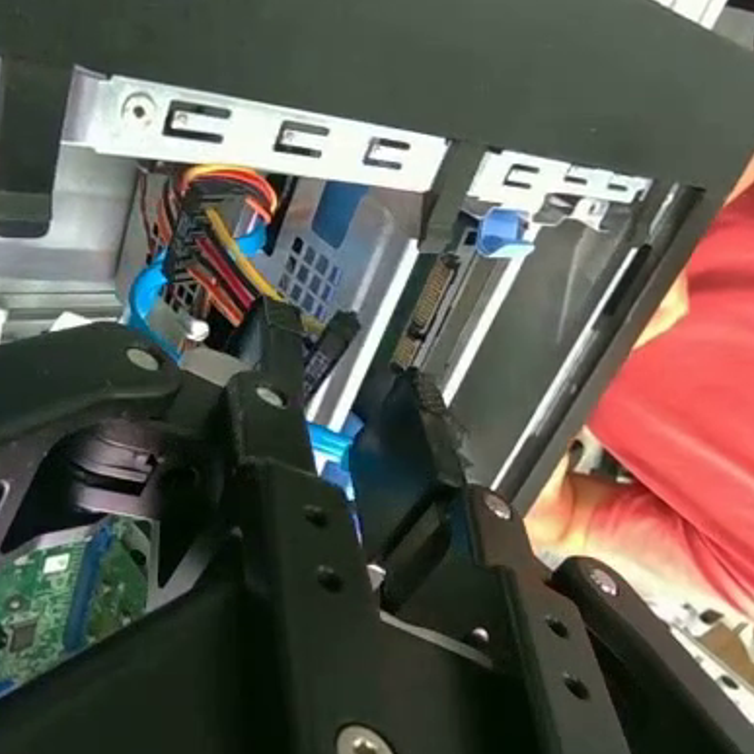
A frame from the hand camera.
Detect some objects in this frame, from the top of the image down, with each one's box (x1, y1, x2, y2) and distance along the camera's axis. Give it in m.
- multicolored wire bundle: [140, 164, 281, 327], 0.170 m
- blue plastic clip: [475, 207, 534, 259], 0.210 m

